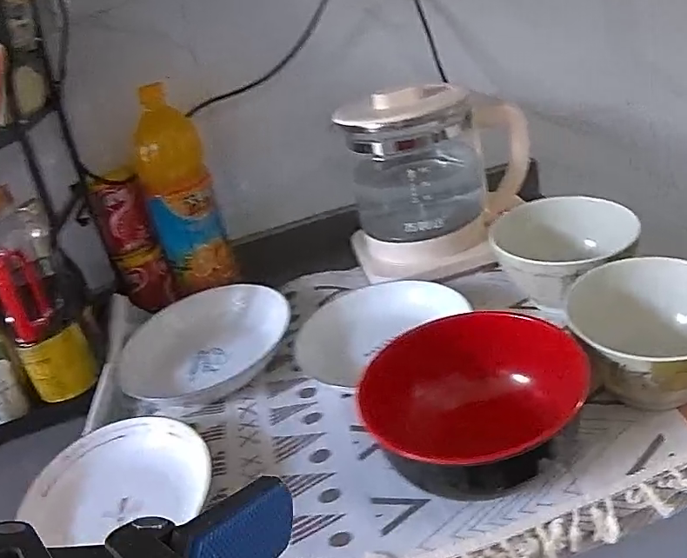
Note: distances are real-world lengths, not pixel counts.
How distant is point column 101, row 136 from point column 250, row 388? about 14.8 inches
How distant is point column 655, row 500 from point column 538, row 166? about 22.7 inches
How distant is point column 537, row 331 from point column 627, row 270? about 4.8 inches
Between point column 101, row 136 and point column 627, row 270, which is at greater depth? point column 101, row 136
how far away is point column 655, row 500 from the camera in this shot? about 16.0 inches
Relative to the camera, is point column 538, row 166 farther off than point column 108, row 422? yes
